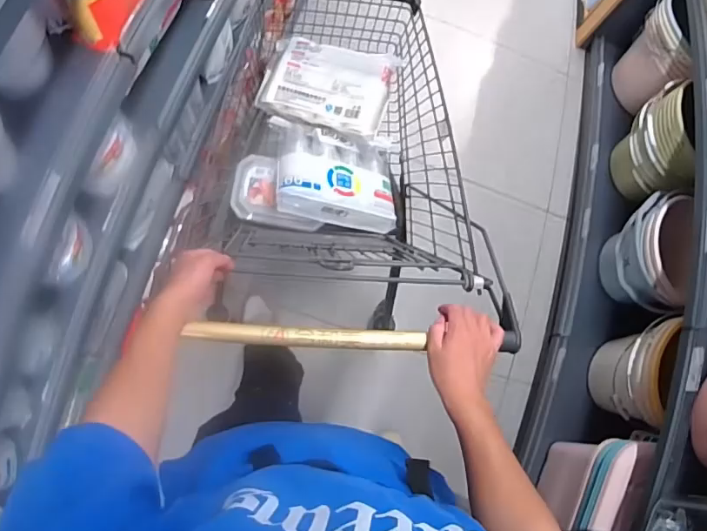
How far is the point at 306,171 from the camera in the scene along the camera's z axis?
113.9 cm

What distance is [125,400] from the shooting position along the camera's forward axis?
489mm

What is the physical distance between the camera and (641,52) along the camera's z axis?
1.638 m

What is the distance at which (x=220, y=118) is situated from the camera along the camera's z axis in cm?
137.6

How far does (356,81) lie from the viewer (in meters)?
1.239

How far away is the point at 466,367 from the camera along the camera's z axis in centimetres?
68.8

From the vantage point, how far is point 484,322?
0.748 m

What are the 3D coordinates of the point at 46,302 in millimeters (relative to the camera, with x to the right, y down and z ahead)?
(-508, 74, 789)

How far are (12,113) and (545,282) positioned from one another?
1.771m

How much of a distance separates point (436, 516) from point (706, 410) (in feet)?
3.186

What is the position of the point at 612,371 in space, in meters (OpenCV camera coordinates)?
(0.807, 0.345, 1.514)

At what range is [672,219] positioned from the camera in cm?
140.5

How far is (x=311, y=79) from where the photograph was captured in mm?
1248

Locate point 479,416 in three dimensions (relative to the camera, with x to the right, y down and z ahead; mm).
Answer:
(161, 194, 653)

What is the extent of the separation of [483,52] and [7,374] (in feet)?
6.360
